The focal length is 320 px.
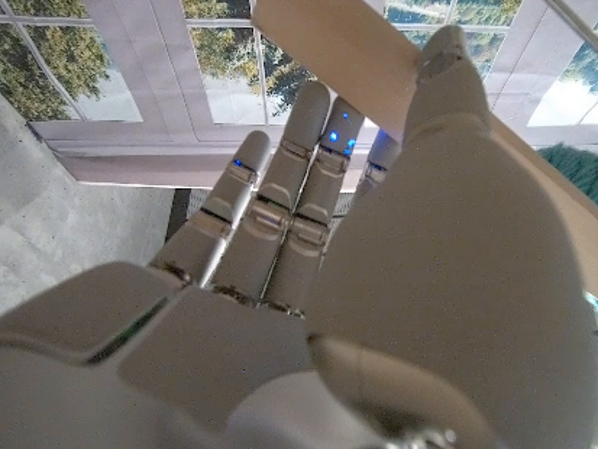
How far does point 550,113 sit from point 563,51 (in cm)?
14.4

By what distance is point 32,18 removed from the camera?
56.3 centimetres

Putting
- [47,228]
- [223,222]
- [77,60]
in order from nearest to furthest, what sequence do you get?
[223,222] < [77,60] < [47,228]

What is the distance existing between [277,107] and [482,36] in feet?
1.328

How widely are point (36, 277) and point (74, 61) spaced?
50.8cm

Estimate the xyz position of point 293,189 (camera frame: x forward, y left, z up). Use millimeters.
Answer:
(124, 2, 12)

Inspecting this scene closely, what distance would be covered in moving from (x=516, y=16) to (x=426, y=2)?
16.5 centimetres

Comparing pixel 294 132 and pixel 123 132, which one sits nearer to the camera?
pixel 294 132

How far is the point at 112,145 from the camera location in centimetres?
77.8

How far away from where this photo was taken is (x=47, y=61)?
621 mm

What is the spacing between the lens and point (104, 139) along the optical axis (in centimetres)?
76.8

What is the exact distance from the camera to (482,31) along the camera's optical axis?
1.823ft

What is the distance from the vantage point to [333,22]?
0.120m

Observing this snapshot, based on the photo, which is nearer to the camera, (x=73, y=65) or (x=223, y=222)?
(x=223, y=222)

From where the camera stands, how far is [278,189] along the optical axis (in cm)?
12.2

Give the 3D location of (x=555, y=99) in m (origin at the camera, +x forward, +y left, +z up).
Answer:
(0.658, -0.550, 0.248)

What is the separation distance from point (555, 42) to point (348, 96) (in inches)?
26.70

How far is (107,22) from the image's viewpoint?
56.4 cm

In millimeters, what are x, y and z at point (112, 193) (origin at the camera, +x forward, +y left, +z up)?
(1157, 636, 97)

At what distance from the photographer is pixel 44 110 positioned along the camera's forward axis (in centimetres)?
70.5

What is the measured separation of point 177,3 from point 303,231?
0.568 metres

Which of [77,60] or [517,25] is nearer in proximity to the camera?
[517,25]

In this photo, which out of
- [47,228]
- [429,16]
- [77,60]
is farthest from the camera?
[47,228]
